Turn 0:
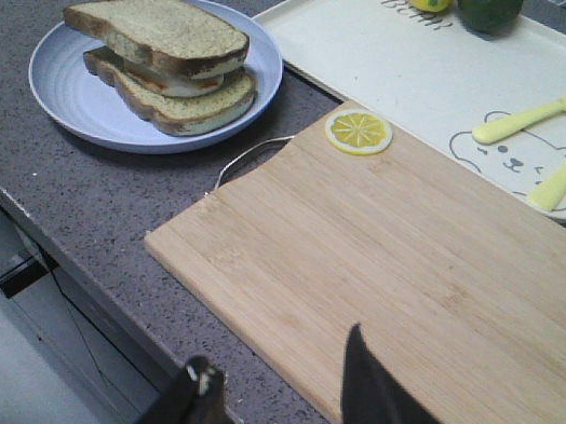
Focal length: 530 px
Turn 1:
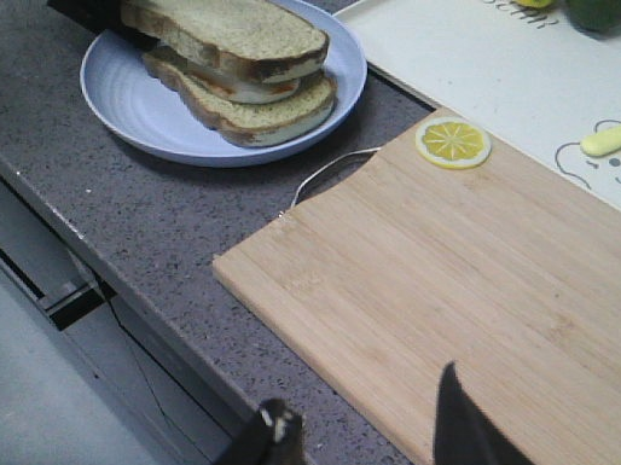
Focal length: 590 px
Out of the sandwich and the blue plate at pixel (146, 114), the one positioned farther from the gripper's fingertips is the blue plate.
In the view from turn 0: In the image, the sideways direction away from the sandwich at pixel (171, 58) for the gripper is right.
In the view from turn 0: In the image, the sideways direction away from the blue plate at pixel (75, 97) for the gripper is right.
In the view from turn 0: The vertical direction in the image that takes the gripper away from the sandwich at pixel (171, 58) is down.
